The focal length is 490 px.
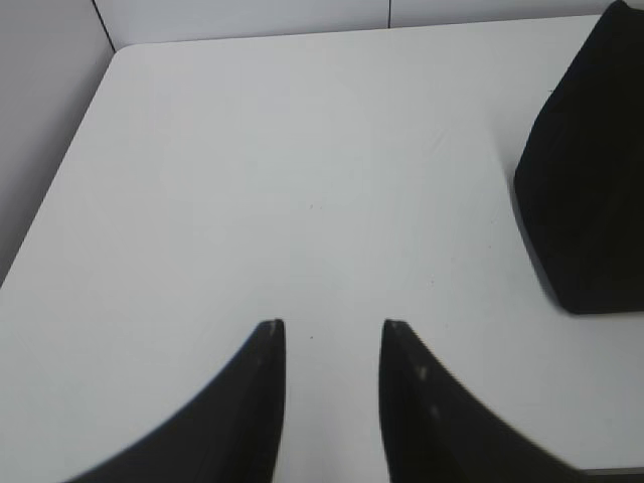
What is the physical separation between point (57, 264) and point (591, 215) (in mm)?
437

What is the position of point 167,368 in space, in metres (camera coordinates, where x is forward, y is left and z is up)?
(0.369, 0.115, -0.106)

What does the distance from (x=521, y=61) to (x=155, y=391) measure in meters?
0.564

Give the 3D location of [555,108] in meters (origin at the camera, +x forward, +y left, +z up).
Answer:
(0.393, -0.184, 0.092)

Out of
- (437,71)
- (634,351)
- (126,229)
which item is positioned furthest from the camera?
(437,71)

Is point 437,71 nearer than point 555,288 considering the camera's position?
No

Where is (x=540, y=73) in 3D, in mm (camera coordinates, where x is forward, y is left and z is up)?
(607, -266, 184)

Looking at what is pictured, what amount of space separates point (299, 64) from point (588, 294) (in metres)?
0.455

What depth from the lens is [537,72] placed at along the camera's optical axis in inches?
23.98

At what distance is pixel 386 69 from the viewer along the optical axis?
64.2 cm

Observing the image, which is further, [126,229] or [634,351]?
[126,229]

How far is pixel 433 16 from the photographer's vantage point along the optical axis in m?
0.717

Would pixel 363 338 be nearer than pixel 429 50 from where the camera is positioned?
Yes

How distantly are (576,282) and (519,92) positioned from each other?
0.295 meters

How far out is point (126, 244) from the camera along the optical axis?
45.6 cm

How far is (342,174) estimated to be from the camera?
1.662 ft

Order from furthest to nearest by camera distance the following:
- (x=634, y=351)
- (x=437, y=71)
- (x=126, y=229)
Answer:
1. (x=437, y=71)
2. (x=126, y=229)
3. (x=634, y=351)

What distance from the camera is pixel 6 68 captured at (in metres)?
0.500

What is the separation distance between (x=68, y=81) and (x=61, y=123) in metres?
0.057

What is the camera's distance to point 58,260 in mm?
448

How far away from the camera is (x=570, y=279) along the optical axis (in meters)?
0.375

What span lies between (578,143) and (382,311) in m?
0.190

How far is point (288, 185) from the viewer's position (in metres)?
0.499
